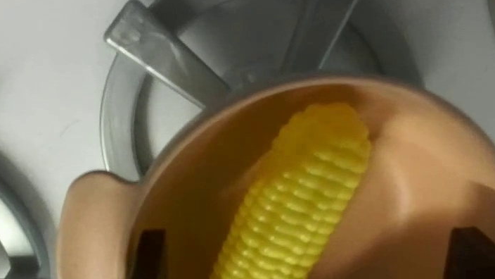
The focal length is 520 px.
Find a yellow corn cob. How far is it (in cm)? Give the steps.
Location: (312, 165)
Edge pixels: (244, 196), (326, 241)
Size in the image = √((326 - 244)² + (241 - 196)²) = 94 px
Physical size ≈ 3.0 cm
Depth = focal length · physical size / size in the image = 520 · 3.0 / 94 = 16.6 cm
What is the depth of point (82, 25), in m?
0.196
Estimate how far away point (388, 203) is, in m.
0.189
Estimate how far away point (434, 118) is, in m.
0.142
